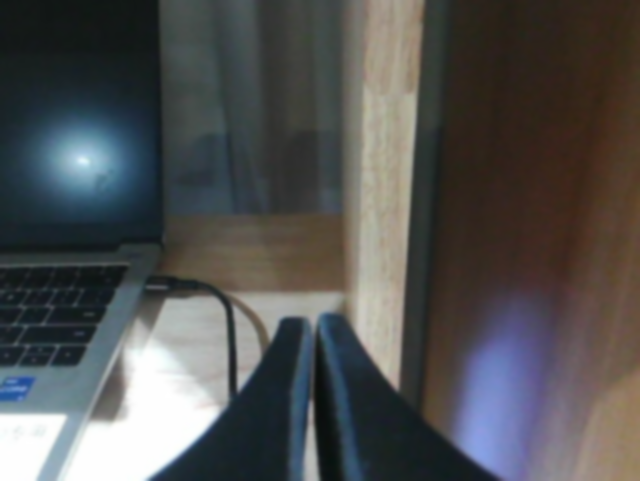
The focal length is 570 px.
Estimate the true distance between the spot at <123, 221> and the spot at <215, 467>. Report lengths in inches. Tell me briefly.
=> I get 17.5 inches.
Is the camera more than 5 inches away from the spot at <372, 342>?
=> yes
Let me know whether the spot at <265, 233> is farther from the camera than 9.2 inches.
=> yes
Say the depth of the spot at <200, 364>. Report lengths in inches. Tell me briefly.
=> 14.6 inches from the camera.
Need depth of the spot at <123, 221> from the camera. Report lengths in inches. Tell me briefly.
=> 18.9 inches, roughly.
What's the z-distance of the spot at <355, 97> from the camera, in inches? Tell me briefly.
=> 9.9 inches from the camera.
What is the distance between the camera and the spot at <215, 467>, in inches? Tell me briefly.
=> 2.5 inches or so.
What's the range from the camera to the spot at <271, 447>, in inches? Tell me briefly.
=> Approximately 2.7 inches.
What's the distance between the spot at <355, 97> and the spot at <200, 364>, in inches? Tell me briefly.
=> Straight line: 8.2 inches.
